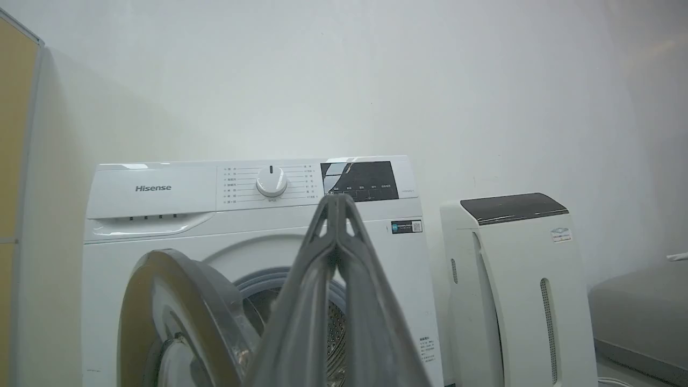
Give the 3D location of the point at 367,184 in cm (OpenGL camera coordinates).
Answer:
(5.5, 0.6, -53.7)

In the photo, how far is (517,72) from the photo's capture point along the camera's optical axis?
1.17 meters

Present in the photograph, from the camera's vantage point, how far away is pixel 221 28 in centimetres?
97.9

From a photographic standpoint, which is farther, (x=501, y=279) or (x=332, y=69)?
(x=332, y=69)

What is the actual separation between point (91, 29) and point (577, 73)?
211.4 cm

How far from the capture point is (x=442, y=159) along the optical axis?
106.8 cm

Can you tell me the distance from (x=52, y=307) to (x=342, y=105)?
1.18 metres

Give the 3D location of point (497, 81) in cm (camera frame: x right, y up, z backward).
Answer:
(70.8, 47.4, -115.1)

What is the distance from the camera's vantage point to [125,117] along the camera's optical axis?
0.88 meters

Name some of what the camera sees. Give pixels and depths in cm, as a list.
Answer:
- dial (271, 181): 47.2 cm
- washing machine (156, 202): 43.7 cm

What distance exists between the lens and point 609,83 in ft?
4.20

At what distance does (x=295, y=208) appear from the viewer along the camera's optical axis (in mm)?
486

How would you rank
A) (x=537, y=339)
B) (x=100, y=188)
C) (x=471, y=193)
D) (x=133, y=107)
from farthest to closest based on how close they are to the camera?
(x=471, y=193) > (x=133, y=107) > (x=537, y=339) > (x=100, y=188)

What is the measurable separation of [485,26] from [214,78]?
3.947 ft

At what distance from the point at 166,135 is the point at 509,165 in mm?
1357

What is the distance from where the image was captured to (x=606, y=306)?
3.106ft

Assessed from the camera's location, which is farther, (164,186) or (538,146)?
(538,146)

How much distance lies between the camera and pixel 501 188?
109.7 cm
